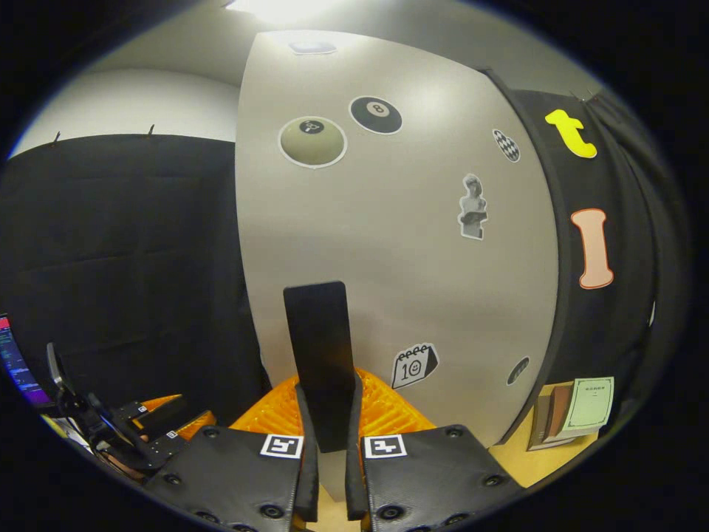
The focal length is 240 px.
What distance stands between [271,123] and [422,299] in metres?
0.178

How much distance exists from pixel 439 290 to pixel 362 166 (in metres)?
0.111

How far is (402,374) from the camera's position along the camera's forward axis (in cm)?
15.5

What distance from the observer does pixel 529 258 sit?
196mm

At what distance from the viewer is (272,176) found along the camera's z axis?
13.2 centimetres

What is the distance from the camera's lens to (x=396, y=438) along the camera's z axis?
0.191ft

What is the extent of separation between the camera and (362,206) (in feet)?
0.484

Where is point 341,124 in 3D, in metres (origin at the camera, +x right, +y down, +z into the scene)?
(-0.007, -0.119, 0.145)

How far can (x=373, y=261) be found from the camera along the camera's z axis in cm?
14.8

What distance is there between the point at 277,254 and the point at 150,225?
14.85 inches

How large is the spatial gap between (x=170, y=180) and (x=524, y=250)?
588 millimetres

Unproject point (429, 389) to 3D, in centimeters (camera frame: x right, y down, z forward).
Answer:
(6.5, 11.5, 16.4)

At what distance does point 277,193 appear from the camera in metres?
0.133

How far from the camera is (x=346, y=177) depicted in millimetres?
146

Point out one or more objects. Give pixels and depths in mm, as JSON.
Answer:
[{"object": "dark door handle", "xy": [319, 355], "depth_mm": 103}]

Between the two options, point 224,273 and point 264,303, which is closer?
point 264,303

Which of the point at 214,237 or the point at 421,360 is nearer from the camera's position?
the point at 421,360

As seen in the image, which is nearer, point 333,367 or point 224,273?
point 333,367
